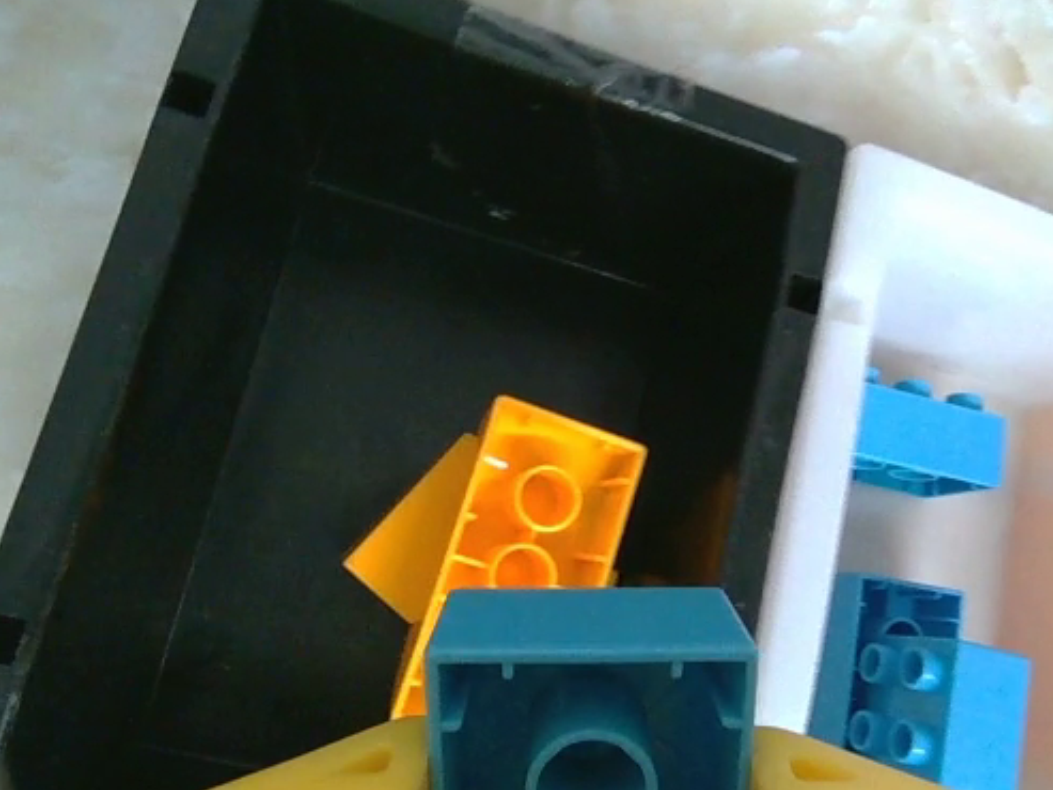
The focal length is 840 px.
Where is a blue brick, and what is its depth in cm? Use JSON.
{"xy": [588, 686], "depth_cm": 8.7}
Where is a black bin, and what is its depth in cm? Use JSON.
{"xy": [323, 349], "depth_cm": 20.9}
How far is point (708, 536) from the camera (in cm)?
15.7
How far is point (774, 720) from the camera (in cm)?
14.7
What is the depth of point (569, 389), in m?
0.22
